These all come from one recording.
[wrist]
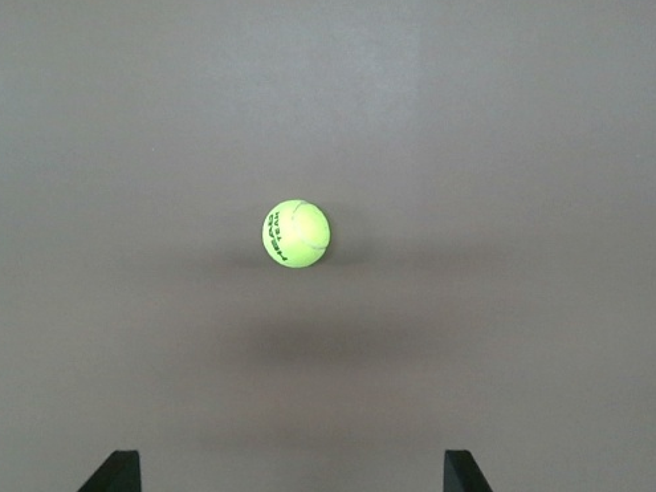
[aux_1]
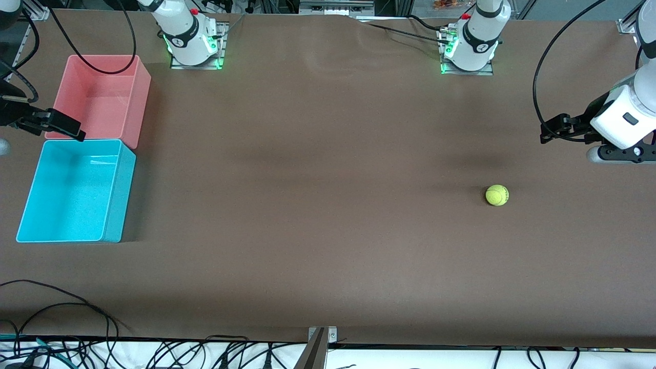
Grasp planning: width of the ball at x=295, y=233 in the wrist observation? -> 6.6 centimetres
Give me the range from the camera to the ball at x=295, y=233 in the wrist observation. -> 48.5 centimetres
